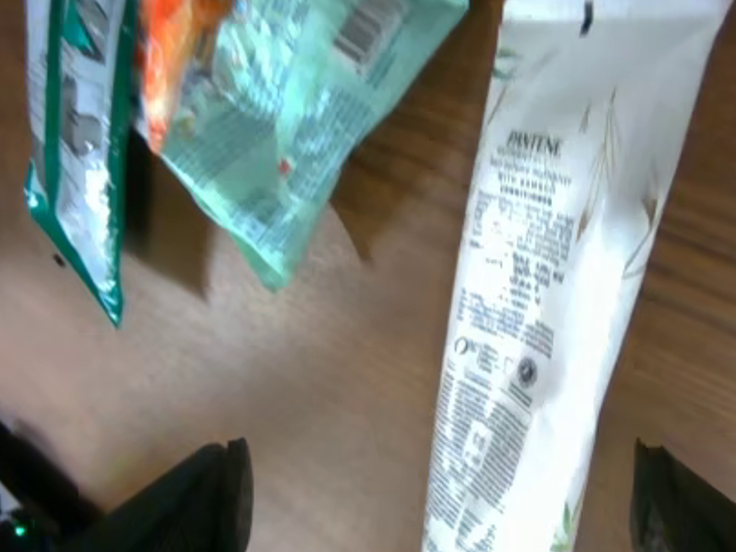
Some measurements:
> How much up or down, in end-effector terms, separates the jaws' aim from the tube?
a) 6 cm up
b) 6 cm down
a
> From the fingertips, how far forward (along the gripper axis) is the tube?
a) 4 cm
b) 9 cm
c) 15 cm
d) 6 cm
b
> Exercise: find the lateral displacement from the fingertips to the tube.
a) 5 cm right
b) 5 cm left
a
